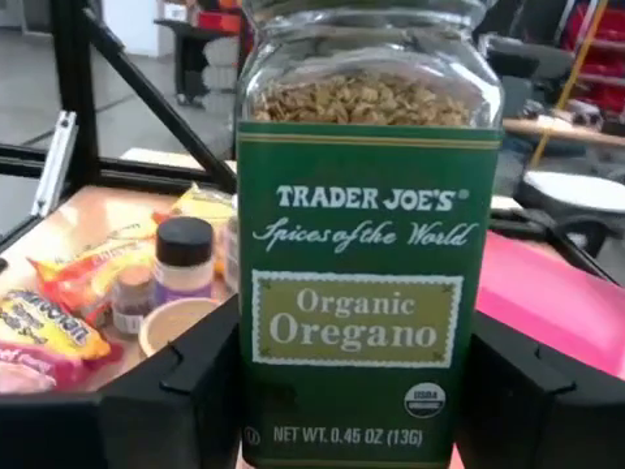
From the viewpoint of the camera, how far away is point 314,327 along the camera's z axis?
0.072m

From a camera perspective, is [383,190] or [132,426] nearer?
[132,426]

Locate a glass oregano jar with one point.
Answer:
(369, 248)

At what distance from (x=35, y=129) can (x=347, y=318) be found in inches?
143.36

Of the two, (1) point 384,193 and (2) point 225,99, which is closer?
(1) point 384,193

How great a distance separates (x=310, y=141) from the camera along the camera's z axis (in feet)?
0.214

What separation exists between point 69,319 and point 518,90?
7.241ft

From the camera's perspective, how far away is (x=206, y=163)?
61.3cm

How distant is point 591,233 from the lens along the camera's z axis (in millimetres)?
676

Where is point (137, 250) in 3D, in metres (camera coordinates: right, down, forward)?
(-0.172, 0.016, 0.405)

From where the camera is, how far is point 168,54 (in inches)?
169.06

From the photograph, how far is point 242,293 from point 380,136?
0.035 m

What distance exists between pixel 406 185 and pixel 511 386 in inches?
1.41

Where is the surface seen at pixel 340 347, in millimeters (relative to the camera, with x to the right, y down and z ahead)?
(5, 19, 72)

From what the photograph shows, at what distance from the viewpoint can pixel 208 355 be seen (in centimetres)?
7.0

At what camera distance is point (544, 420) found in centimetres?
6.0

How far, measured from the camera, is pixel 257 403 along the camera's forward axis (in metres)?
0.075

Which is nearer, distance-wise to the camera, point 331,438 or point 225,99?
point 331,438
